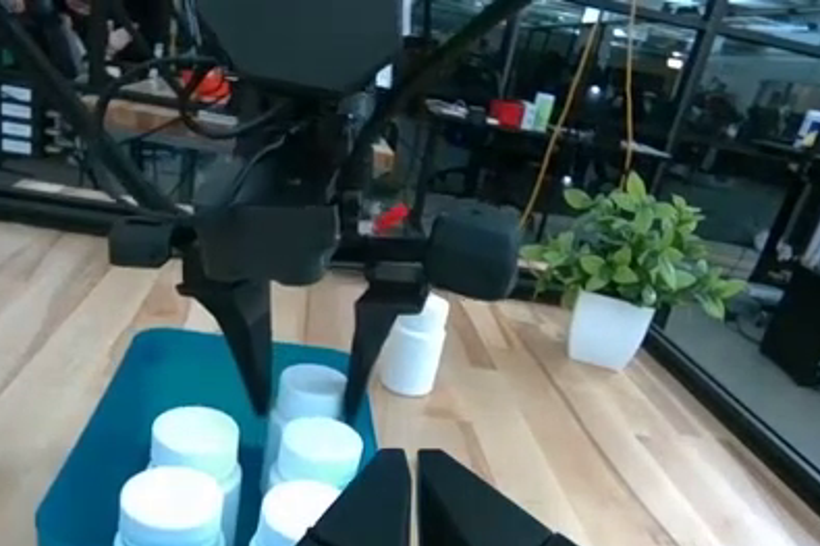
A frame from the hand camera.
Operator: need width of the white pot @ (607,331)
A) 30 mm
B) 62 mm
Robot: B
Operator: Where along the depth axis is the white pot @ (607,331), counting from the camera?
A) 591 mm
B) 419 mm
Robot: A
